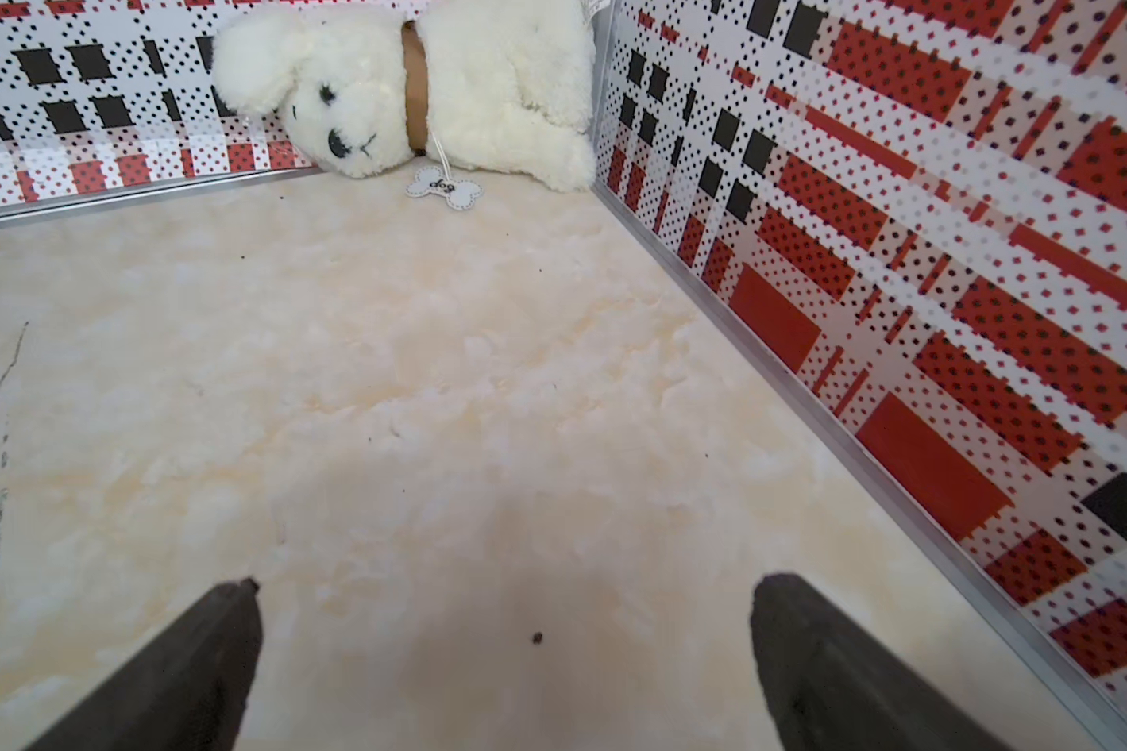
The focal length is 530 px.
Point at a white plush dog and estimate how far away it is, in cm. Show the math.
Position in the image: (317, 62)
Opposite edges: (288, 134), (592, 47)
Size in the image = sqrt((592 - 288)^2 + (134 - 47)^2) = 316 px
Actual size: about 22.5 cm
Depth = focal length * actual size / size in the image = 530 * 22.5 / 316 = 37.7 cm
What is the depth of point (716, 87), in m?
0.368
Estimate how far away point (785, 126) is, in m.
0.328
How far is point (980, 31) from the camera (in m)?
0.230
